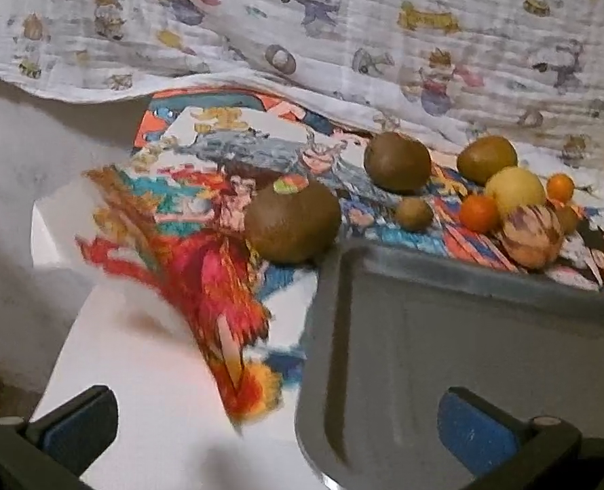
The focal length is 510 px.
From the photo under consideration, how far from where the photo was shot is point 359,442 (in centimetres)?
20.0

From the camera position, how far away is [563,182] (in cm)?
52.3

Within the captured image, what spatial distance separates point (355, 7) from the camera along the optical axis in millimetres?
503

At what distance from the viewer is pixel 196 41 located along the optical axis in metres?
0.53

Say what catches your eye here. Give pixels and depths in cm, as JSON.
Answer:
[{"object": "big brown kiwi", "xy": [292, 223], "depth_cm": 29.8}, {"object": "empty metal tray", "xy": [491, 341], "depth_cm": 28.5}]

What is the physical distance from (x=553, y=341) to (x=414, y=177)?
0.643 feet

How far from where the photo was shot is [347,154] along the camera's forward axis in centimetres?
50.6

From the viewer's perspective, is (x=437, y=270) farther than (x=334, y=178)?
No

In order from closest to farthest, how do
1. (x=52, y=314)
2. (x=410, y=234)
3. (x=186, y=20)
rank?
(x=410, y=234)
(x=186, y=20)
(x=52, y=314)

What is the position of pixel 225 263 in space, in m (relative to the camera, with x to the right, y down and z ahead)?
(-0.045, 0.011, 0.298)

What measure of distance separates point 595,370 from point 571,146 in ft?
1.36

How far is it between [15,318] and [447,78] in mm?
786

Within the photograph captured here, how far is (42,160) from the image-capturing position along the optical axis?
0.63 m

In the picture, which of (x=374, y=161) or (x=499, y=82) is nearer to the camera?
(x=374, y=161)

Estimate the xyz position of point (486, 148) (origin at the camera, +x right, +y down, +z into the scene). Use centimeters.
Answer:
(19.4, -10.2, 49.6)

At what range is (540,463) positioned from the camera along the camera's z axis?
0.08m

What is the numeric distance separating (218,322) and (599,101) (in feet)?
1.84

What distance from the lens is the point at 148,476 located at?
17.4 centimetres
